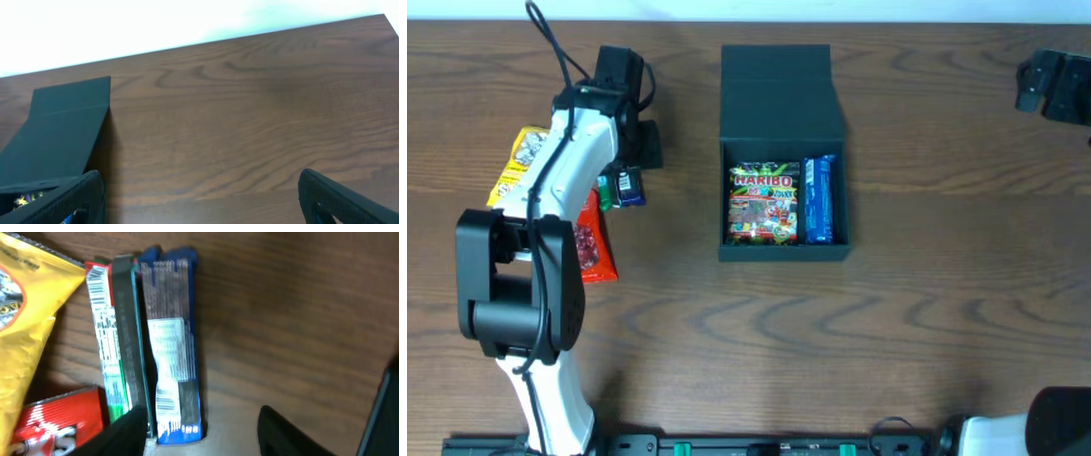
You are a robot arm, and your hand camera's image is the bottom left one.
> what is distance of the puffy yellow bag at column 26, row 325 to the camera
Answer in a sentence.
The puffy yellow bag at column 26, row 325 sits 5 inches from the camera.
> Report the depth value at the blue bar at column 171, row 344. Answer in a sentence.
The depth of the blue bar at column 171, row 344 is 5 inches.
> If I'm looking through this camera, how far away is the slimmer green-and-white bar at column 109, row 337? Answer in a sentence.
The range from the camera to the slimmer green-and-white bar at column 109, row 337 is 5 inches.
